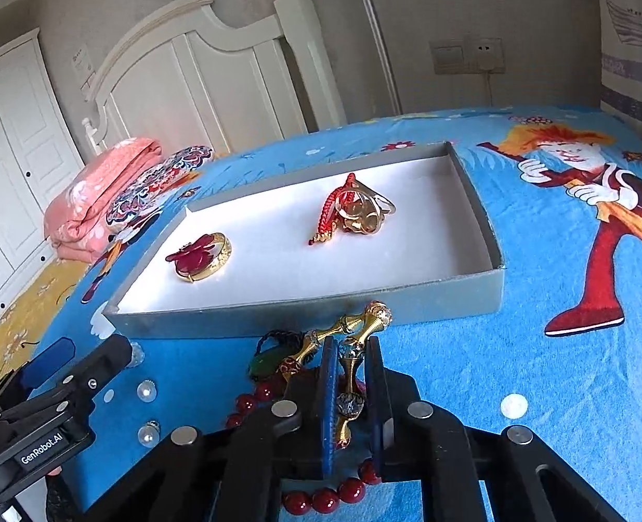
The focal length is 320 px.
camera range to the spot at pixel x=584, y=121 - 30.3 centimetres
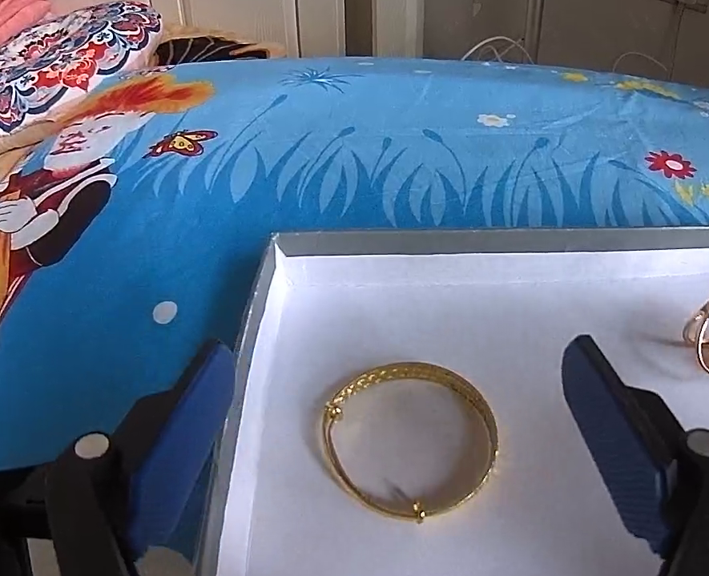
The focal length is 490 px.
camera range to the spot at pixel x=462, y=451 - 16.6 centimetres
